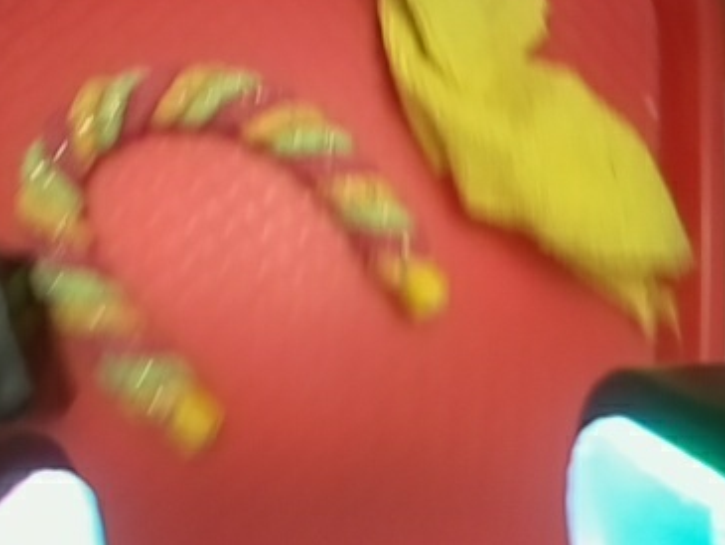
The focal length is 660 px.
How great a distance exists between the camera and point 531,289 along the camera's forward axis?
8.94 inches

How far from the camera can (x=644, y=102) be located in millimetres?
230

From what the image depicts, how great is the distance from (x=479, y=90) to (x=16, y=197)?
0.145 meters

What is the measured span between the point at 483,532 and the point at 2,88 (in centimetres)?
21.0

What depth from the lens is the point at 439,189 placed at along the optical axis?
221mm

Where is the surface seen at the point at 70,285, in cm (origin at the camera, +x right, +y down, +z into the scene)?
(-8.5, 0.4, 18.8)

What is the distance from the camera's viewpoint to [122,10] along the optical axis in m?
0.202

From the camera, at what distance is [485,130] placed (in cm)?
19.3

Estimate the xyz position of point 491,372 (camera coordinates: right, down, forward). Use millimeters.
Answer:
(43, 34, 223)

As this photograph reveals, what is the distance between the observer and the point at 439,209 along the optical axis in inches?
8.70

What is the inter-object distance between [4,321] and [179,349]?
0.053 metres

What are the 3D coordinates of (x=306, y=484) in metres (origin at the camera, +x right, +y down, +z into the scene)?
(-0.017, 0.067, 0.209)

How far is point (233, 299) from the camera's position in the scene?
206mm

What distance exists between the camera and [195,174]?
205 millimetres

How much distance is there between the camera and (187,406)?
19.5cm

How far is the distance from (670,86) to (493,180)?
8.5 centimetres

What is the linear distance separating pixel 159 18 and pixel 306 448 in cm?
14.5

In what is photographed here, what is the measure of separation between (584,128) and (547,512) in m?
0.128
